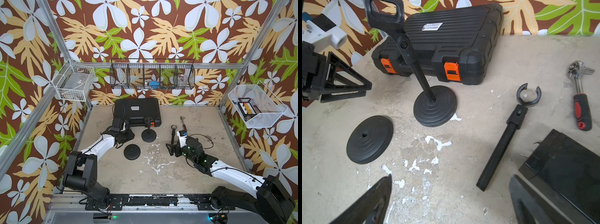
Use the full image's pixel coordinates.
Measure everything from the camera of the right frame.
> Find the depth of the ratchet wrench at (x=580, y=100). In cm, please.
Roughly 22.9 cm from the viewpoint.
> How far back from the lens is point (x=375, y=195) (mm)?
Maybe 75 mm.
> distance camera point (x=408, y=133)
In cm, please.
Roughly 29.5 cm from the viewpoint.
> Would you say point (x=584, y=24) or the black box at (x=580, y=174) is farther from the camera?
Point (x=584, y=24).
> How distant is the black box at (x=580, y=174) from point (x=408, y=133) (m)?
Estimated: 0.294 m.
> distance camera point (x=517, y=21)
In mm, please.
Estimated at 415 mm.
